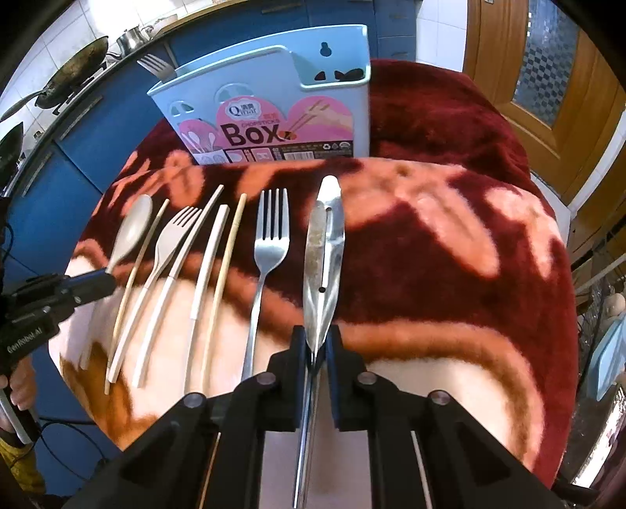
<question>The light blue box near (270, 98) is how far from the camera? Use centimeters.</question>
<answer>13.9 cm</answer>
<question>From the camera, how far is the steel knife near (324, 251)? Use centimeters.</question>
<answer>13.9 cm</answer>
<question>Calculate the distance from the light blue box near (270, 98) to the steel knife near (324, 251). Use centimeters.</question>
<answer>12.0 cm</answer>
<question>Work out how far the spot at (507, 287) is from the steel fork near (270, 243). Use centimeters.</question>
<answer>16.1 cm</answer>
